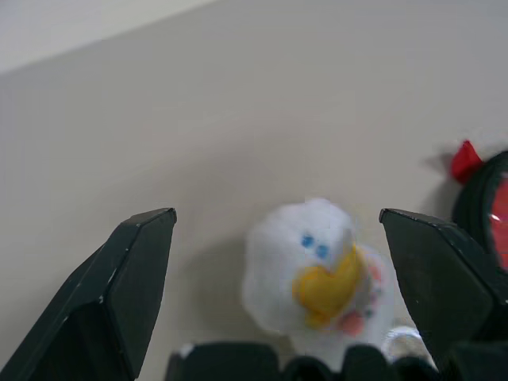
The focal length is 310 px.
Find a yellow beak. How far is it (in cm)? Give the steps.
Position in the image: (323, 291)
Opposite edges: (300, 304), (361, 275)
Apparent span = √((361 - 300)² + (304 - 275)²) = 68 px
Real span ≈ 2.7 cm
Distance = focal length × real span / apparent span = 310 × 2.7 / 68 = 12.3 cm
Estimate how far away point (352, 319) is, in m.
0.120
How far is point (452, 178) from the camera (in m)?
0.201
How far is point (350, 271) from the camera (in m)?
0.119
